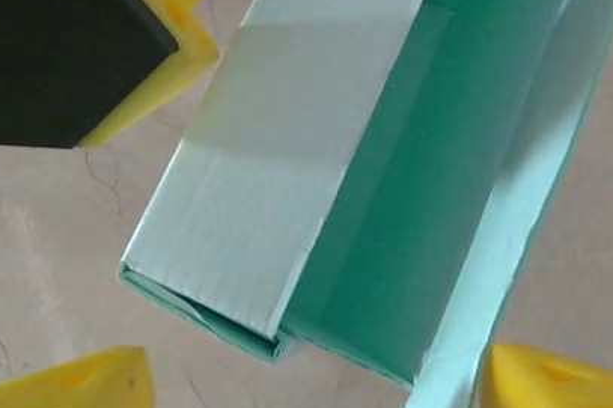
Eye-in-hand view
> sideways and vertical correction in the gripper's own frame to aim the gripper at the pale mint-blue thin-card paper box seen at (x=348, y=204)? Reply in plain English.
The alignment correction needed for the pale mint-blue thin-card paper box seen at (x=348, y=204) in the end effector's frame is 1.4 centimeters right and 4.3 centimeters down.
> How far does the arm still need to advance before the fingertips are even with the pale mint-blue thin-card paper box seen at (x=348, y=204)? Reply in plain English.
Only counting the approach direction, the pale mint-blue thin-card paper box is forward of the fingertip plane by 12.4 centimeters.
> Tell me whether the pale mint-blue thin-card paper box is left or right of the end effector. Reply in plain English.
To center on the pale mint-blue thin-card paper box, the arm must translate right.
